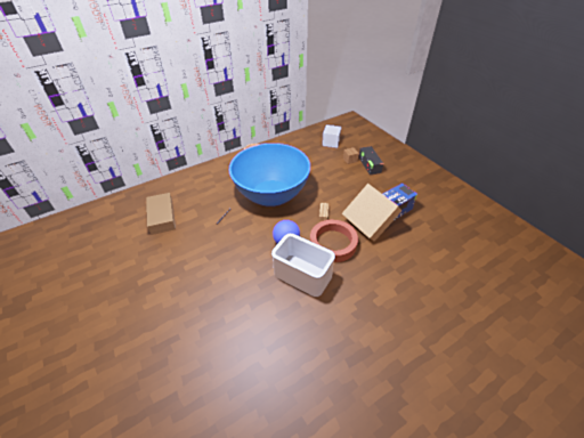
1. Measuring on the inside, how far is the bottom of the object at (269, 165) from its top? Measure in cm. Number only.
7.9
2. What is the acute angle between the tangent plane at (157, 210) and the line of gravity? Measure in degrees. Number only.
90
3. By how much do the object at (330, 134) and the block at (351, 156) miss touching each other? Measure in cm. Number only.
5.3
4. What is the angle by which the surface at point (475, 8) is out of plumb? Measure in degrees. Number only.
0
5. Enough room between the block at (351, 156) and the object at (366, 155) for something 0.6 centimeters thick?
yes
